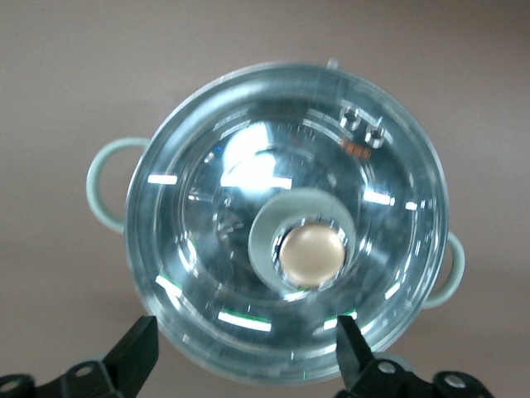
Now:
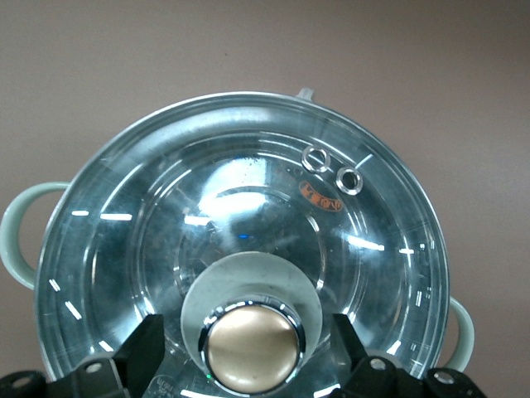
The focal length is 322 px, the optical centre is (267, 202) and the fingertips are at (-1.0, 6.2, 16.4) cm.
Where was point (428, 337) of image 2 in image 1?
[430, 261]
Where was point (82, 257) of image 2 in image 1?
[156, 205]
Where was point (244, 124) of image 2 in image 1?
[290, 89]
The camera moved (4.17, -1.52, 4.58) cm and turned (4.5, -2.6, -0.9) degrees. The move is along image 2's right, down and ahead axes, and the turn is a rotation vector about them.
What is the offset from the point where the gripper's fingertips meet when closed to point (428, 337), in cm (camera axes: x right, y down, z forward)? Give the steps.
Match in image 1: (430, 261)
Lens distortion: small
Without the rotation = (430, 261) rotated by (-4.5, 2.6, 0.9) degrees = (451, 292)
Parallax in y = 292 − 337 = -45 px
Pixels from centre = 292 − 202 = 90 px
Depth = (focal length × move down − pixels from centre × move ahead) ÷ parallax = (322 × (-1.52) − 90 × 4.58) ÷ (-45) = (-489.44 − 412.2) ÷ (-45) = -901.64 ÷ (-45) = 20.0 cm
Right of the camera = (x − centre x) × depth ÷ focal length = (428 − 267) × 20.0 ÷ 322 = 10.0 cm
Down from the camera = (y − centre y) × depth ÷ focal length = (337 − 202) × 20.0 ÷ 322 = 8.4 cm
From the fingertips = (right, down, depth) − fingertips = (10.0, 8.4, 20.0) − (-1.0, 6.2, 16.4) = (11.0, 2.2, 3.6) cm
If I closed now, would that point be between the fingertips? no
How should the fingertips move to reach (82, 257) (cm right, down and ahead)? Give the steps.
Match in image 1: (156, 205)
Lens distortion: small
Without the rotation = (156, 205) rotated by (-4.5, 2.6, 0.9) degrees = (172, 229)
Parallax in x = 172 − 82 = 90 px
Pixels from centre = 172 − 267 = -95 px
Depth = (focal length × move right − pixels from centre × move ahead) ÷ parallax = (322 × 4.17 − (-95) × 4.58) ÷ 90 = (1342.74 − (-435.1)) ÷ 90 = 1777.84 ÷ 90 = 19.8 cm
Right of the camera = (x − centre x) × depth ÷ focal length = (82 − 267) × 19.8 ÷ 322 = -11.4 cm
Down from the camera = (y − centre y) × depth ÷ focal length = (257 − 202) × 19.8 ÷ 322 = 3.4 cm
From the fingertips = (right, down, depth) − fingertips = (-11.4, 3.4, 19.8) − (-1.0, 6.2, 16.4) = (-10.4, -2.8, 3.4) cm
If I closed now, would that point be between the fingertips? no
